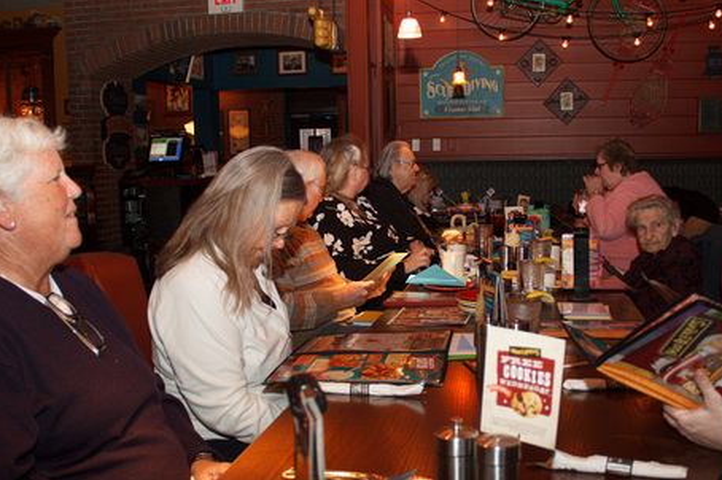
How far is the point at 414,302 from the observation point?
322 cm

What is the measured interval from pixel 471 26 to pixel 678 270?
6.16m

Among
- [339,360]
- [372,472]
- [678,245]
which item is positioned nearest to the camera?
[372,472]

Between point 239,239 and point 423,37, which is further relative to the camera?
point 423,37

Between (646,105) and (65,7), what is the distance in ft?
23.6

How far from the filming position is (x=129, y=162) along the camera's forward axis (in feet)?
36.3

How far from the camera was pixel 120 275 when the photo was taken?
2678mm

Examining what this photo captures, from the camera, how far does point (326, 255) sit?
356cm

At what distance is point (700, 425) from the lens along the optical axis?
1.45 meters

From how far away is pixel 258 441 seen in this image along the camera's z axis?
5.37 feet

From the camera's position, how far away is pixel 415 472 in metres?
1.40

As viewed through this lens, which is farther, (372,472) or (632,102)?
(632,102)

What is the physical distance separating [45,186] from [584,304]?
6.59 feet

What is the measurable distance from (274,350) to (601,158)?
151 inches

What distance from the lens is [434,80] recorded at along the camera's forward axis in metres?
9.57

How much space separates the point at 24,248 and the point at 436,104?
322 inches

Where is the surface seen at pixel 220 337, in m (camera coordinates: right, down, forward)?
(-0.37, 0.26, 2.14)

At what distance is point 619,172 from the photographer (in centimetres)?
549

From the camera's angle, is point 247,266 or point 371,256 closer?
point 247,266

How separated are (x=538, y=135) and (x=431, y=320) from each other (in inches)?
279

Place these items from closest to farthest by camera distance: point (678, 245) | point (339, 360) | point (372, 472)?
point (372, 472) < point (339, 360) < point (678, 245)

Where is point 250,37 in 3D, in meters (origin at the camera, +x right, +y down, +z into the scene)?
(-1.36, -2.50, 10.20)

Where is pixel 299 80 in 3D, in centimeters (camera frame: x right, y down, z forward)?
(-93, -243, 1252)
